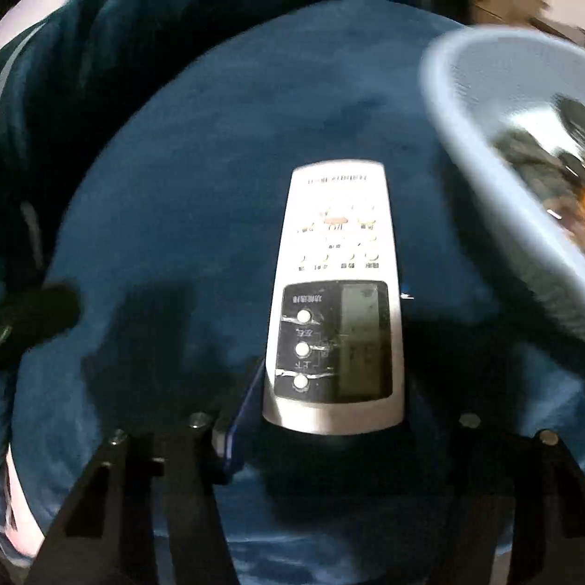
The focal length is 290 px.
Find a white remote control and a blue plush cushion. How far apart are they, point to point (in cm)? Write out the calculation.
White remote control: at (335, 278), depth ≈ 11.3 cm
Blue plush cushion: at (171, 209), depth ≈ 20.0 cm
Offset in the image plane ≈ 14.5 cm
Depth offset = 20.0 − 11.3 = 8.7 cm
Distance = √(offset in the image plane² + depth offset²) = √(14.5² + 8.7²) = 16.9 cm
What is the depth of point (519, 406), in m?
0.107
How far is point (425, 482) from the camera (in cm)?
10.3
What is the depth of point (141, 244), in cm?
19.7
